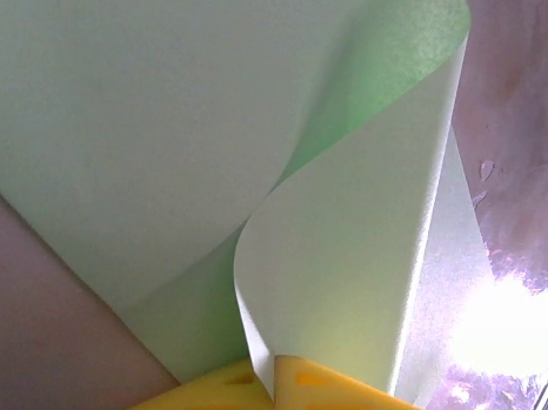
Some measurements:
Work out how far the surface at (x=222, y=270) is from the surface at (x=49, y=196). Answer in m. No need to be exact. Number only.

0.03

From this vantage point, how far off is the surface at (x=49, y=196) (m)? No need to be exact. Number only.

0.06

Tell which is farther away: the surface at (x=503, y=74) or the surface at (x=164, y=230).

surface at (x=503, y=74)

